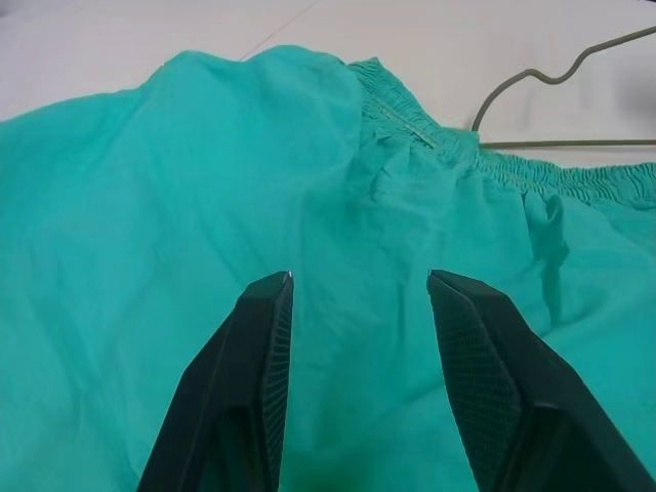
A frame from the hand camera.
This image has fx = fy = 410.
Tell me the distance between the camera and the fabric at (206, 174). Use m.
0.216 m
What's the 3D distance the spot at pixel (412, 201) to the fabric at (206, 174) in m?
0.111 m
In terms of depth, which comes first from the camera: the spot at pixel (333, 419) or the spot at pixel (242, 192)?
the spot at pixel (333, 419)
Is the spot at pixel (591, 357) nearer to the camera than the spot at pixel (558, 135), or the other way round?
the spot at pixel (591, 357)
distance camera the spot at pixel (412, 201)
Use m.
0.216 m
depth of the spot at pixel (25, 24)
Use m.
0.330 m
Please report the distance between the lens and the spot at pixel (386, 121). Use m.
0.272 m
